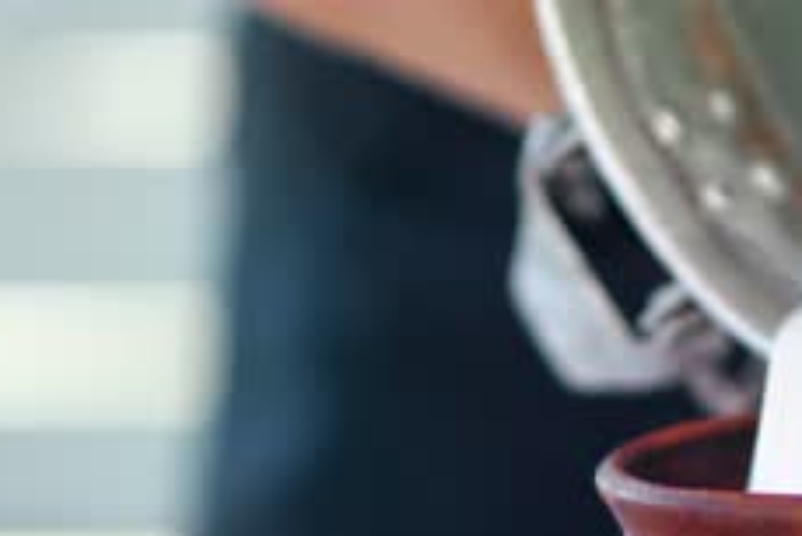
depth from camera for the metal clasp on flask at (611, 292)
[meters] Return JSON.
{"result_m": 1.036}

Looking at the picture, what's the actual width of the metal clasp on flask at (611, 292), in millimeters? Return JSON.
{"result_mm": 35}

